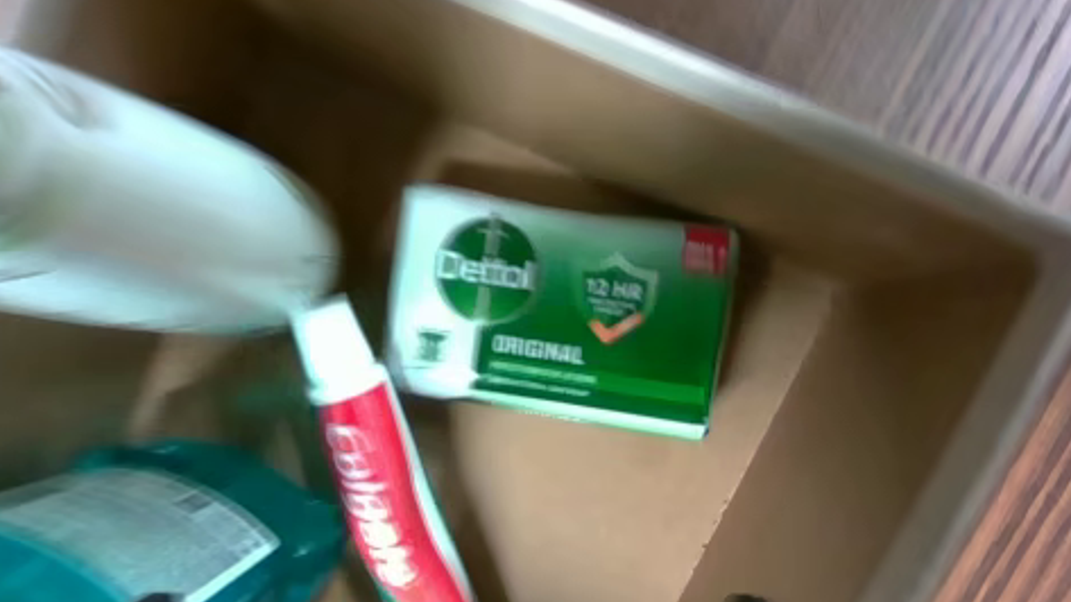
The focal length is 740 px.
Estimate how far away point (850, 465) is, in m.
0.149
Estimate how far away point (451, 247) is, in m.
0.193
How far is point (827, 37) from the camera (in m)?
0.203
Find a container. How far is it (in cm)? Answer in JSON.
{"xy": [628, 118], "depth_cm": 14.0}
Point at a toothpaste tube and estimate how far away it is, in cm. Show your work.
Pixel: (392, 512)
Edges: (360, 555), (442, 522)
Apparent size = √((442 - 360)² + (555 - 522)²) = 88 px
Physical size ≈ 2.4 cm
Distance = focal length × physical size / apparent size = 740 × 2.4 / 88 = 20.2 cm
